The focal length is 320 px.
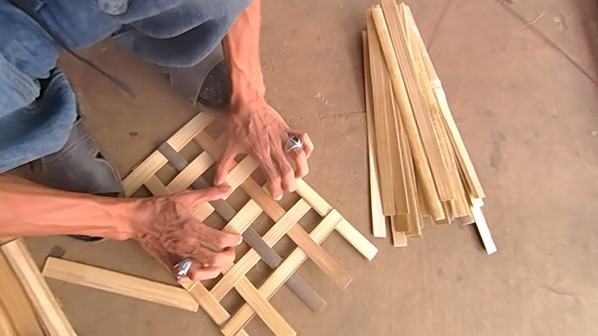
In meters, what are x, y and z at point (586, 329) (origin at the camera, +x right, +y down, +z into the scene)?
(0.401, 0.225, 0.461)

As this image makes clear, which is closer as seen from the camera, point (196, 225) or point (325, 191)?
point (196, 225)

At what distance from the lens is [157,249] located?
0.437 meters

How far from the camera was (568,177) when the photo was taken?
1.655ft

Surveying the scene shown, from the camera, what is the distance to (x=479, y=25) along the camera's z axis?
1.835 feet

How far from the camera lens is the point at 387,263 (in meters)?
0.478

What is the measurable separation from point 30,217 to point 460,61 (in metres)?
0.638

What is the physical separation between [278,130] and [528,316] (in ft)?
1.456

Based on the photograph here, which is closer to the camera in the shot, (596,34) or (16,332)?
(16,332)

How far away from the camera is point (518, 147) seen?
51.4 cm

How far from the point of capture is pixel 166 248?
0.431 meters

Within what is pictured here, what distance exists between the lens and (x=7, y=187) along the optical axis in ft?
1.048

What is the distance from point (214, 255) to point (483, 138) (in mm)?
443

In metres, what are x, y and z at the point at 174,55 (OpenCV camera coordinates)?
(-0.143, -0.130, 0.362)

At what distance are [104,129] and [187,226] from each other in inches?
9.03

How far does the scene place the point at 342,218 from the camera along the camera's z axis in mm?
478

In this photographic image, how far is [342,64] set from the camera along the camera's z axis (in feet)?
1.770

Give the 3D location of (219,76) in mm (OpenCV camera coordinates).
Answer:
(-122, -141, 487)

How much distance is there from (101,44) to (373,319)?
611 mm

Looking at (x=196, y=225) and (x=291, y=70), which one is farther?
(x=291, y=70)

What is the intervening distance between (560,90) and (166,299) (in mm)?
699
